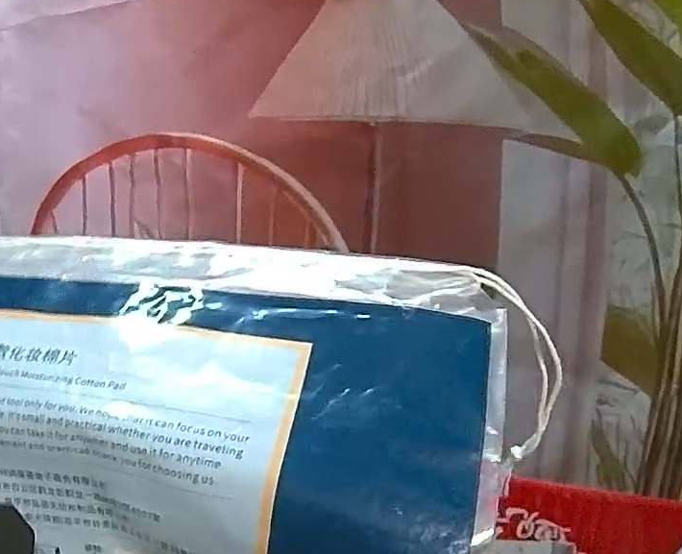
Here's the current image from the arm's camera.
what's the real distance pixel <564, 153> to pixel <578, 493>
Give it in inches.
12.1
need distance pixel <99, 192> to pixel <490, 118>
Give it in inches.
16.1
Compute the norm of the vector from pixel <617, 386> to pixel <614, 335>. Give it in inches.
1.8
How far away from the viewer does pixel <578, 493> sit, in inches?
14.2
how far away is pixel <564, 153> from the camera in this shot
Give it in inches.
22.4
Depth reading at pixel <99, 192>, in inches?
29.1
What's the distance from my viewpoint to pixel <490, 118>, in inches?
23.1
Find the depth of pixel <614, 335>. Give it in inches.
22.8
